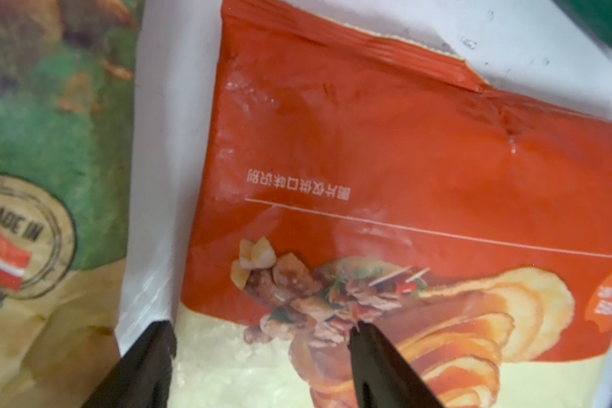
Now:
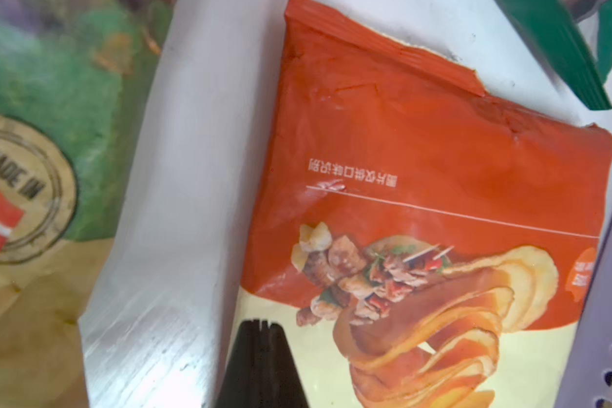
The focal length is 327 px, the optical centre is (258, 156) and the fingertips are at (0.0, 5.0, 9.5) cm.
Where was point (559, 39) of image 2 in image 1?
[601, 5]
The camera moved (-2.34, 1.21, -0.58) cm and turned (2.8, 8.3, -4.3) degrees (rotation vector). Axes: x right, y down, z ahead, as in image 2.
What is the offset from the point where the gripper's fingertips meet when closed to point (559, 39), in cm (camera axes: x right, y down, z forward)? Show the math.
Match in image 1: (601, 5)
Lens distortion: small
With the camera's turn undone = (601, 5) rotated by (-2.8, -8.3, 4.3) degrees = (517, 62)
Disparity in x = 517 - 559 = -42 px
Pixels from centre = 517 - 258 = 259 px
Depth = (focal length * move right - pixels from centre * move ahead) / disparity = (327 * (-2.34) - 259 * (-0.58)) / (-42) = (-765.18 - (-150.22)) / (-42) = -614.96 / (-42) = 14.6 cm
Right of the camera ~ 13.4 cm
Down from the camera ~ -4.9 cm
Offset = (right, down, depth) - fingertips = (13.4, -4.9, 14.6) - (0.0, 5.0, 9.5) = (13.4, -9.9, 5.1) cm
Between the fingers? no
